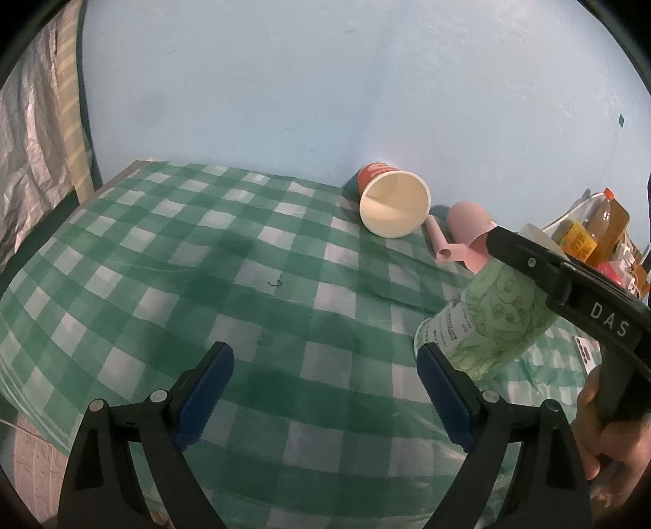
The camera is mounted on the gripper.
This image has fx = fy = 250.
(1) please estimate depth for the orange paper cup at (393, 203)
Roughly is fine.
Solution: approx. 338 mm
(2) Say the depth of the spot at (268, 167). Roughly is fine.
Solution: approx. 351 mm
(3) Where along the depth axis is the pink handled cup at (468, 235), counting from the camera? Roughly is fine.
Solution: approx. 286 mm
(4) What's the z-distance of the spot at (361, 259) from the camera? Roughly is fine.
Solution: approx. 260 mm
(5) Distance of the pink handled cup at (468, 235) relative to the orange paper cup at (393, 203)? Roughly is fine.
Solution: approx. 116 mm
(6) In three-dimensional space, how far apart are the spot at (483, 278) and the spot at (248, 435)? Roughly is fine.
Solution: approx. 180 mm
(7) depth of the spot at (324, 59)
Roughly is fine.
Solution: approx. 236 mm
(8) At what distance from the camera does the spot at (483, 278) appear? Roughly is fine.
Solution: approx. 145 mm
